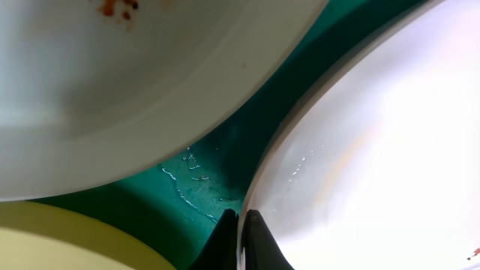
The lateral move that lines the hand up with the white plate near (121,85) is 33 mm left.
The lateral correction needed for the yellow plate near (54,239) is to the left.
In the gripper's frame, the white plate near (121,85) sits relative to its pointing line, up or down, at 55 mm up.
